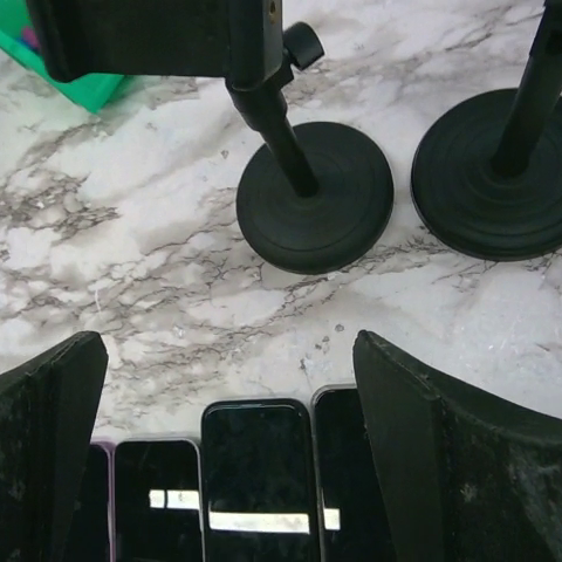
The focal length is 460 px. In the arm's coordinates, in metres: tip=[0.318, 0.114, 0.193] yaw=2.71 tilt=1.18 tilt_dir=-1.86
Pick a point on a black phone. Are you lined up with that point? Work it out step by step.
Black phone: pixel (356, 527)
Going straight down, the gripper lands at: (326, 382)
Gap right in the picture ~ 0.014 m
Gap up in the picture ~ -0.086 m
Picture right, in the arm's axes = (cos(yaw), sin(yaw)) = (cos(2.71), sin(2.71)) = (-0.908, 0.418)
Picture up, in the arm's axes = (-sin(yaw), cos(yaw)) = (-0.418, -0.908)
Move = gap right * picture right + gap up * picture up = 0.014 * (-0.908, 0.418) + (-0.086) * (-0.418, -0.908) = (0.023, 0.084) m
Goal = tip + move = (0.318, 0.114) + (0.023, 0.084) = (0.341, 0.198) m
Distance to move = sqrt(0.023**2 + 0.084**2) = 0.087 m
Lined up (within 0.02 m)? 0.087 >= 0.02, so no
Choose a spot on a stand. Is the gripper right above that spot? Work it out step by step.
Stand: pixel (315, 196)
Going straight down, the gripper lands at: (326, 382)
Gap right in the picture ~ 0.006 m (measured in the arm's xy plane; from this camera angle, the point appears left of the landing spot)
Gap up in the picture ~ 0.124 m
Picture right, in the arm's axes = (cos(yaw), sin(yaw)) = (cos(2.71), sin(2.71)) = (-0.908, 0.418)
Picture up, in the arm's axes = (-sin(yaw), cos(yaw)) = (-0.418, -0.908)
Move = gap right * picture right + gap up * picture up = 0.006 * (-0.908, 0.418) + 0.124 * (-0.418, -0.908) = (-0.057, -0.110) m
Goal = tip + move = (0.318, 0.114) + (-0.057, -0.110) = (0.261, 0.004) m
Distance to move = sqrt((-0.057)**2 + (-0.110)**2) = 0.124 m
Lined up (within 0.02 m)? 0.124 >= 0.02, so no
